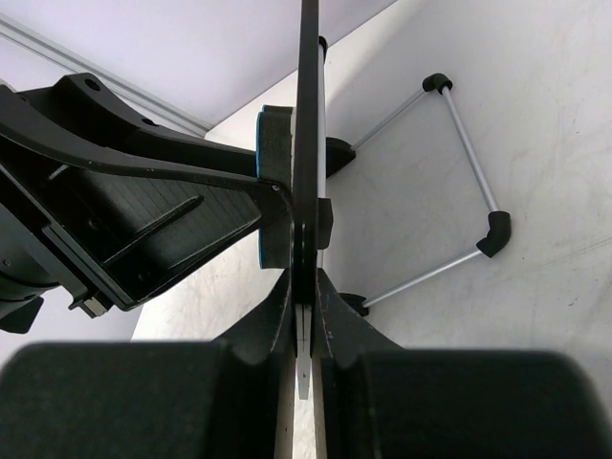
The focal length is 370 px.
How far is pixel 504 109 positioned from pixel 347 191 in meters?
0.14

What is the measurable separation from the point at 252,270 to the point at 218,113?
475mm

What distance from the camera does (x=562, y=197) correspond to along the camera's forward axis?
18.8 cm

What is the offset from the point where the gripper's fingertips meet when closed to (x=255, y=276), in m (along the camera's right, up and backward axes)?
(-0.056, -0.030, -0.272)

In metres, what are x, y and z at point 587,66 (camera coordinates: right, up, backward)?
(0.154, 0.092, -0.203)

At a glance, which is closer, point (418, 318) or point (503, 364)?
point (503, 364)

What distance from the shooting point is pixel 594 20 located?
0.686 ft

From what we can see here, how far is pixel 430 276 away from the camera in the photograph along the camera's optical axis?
0.23m

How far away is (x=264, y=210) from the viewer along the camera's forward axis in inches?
6.33

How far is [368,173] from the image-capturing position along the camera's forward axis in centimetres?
32.2

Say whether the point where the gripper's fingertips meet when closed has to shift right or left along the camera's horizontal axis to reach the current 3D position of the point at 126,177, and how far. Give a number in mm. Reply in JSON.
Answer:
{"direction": "left", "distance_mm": 73}

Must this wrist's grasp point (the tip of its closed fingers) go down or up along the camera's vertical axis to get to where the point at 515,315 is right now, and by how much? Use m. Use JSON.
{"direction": "down", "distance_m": 0.023}

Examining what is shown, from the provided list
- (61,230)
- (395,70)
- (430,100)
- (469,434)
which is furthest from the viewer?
(395,70)

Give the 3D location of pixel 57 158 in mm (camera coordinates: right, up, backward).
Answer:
(-94, 29, -139)

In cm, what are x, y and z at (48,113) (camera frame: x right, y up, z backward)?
(-10.9, 5.1, -15.5)

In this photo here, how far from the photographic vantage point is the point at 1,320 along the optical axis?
0.696 ft

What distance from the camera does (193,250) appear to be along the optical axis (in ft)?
0.55

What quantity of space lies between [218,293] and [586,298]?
0.41 m

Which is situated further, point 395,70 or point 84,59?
point 84,59

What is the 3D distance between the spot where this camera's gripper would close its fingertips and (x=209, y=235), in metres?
0.05

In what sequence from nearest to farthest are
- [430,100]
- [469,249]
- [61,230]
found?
[61,230]
[469,249]
[430,100]

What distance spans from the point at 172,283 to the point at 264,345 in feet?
0.35

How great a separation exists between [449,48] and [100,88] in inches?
10.08

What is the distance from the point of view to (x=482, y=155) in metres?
0.24

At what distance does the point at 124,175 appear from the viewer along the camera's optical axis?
0.15 meters

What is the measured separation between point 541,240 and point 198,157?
174mm
